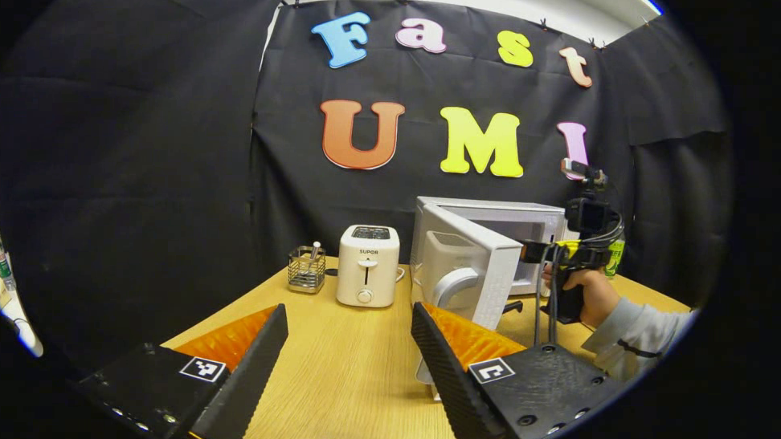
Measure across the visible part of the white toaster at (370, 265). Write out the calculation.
True span: about 11.4 cm
Edges: (338, 263), (397, 268)
Span in the image = sqrt((397 - 338)^2 + (268 - 263)^2) = 59 px
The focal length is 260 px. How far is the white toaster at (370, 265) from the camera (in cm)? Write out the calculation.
Distance = focal length * true span / span in the image = 260 * 11.4 / 59 = 50.2 cm
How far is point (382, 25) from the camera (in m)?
0.912
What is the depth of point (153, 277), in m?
0.552
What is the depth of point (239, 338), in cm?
9.4
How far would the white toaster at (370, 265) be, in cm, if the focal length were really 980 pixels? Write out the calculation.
Distance = focal length * true span / span in the image = 980 * 11.4 / 59 = 189.4 cm
